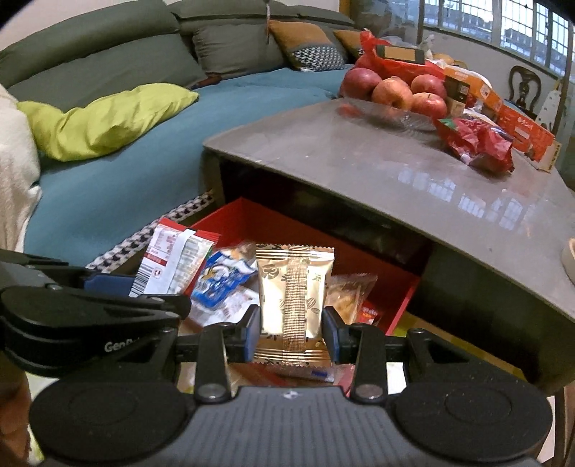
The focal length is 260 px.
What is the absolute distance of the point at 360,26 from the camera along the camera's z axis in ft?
5.375

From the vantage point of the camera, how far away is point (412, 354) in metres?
0.077

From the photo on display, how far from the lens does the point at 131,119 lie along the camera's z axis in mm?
349

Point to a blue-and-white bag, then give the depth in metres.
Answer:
[223,276], 0.289 metres

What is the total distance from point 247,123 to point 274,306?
0.408 metres

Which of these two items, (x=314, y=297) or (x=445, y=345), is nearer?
(x=445, y=345)

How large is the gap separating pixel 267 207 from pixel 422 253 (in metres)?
0.229

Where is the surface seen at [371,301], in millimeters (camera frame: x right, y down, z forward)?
(107, 67, 337)

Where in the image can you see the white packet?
(176, 262)

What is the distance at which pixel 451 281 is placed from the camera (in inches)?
9.97

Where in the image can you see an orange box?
(520, 125)

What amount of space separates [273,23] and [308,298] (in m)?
1.457

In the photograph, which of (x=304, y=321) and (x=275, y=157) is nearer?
(x=304, y=321)

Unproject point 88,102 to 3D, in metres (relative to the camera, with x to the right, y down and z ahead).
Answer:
(-0.653, -0.480, 0.584)

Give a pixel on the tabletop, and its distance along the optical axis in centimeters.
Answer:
[359, 165], 31.9 centimeters

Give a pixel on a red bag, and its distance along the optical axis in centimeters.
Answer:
(478,143), 34.3 centimeters

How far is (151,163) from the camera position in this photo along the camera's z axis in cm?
34.6

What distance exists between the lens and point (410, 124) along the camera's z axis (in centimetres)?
43.3

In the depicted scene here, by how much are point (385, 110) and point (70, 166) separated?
58.7cm

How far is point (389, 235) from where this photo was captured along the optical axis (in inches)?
10.94

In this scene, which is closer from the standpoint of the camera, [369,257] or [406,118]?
[369,257]

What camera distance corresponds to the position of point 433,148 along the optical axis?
393 millimetres

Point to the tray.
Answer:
[399,298]
